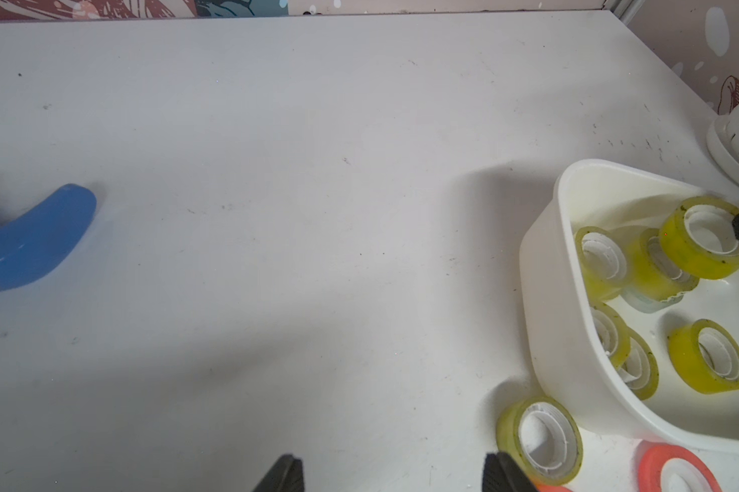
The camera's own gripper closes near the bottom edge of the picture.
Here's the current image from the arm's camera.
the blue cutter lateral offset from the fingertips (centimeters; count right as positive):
-17.3
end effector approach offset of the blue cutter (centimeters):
8.2
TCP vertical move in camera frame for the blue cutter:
up
